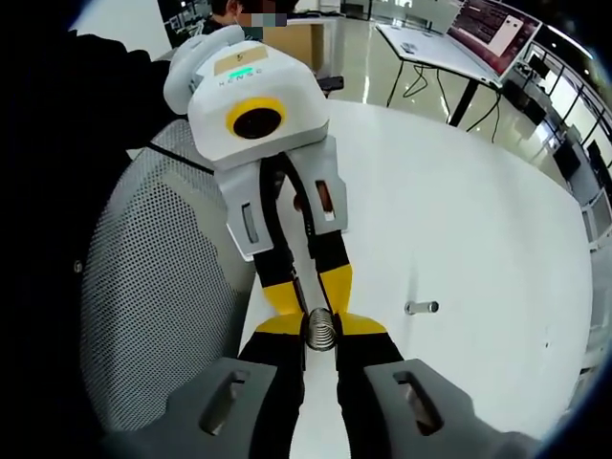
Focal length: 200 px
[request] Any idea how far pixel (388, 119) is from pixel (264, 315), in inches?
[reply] 16.0
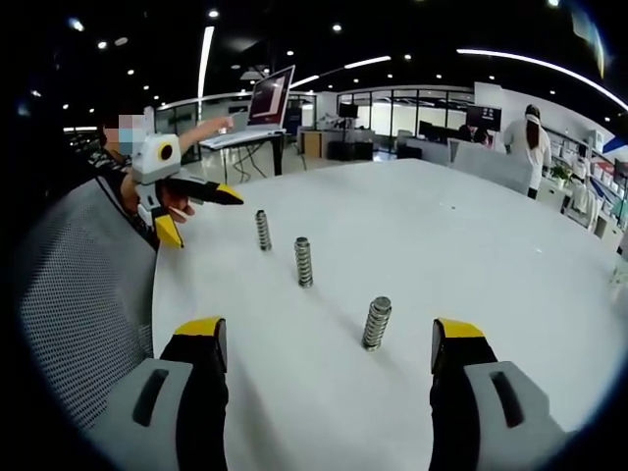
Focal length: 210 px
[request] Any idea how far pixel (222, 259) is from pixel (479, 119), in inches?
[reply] 151.4
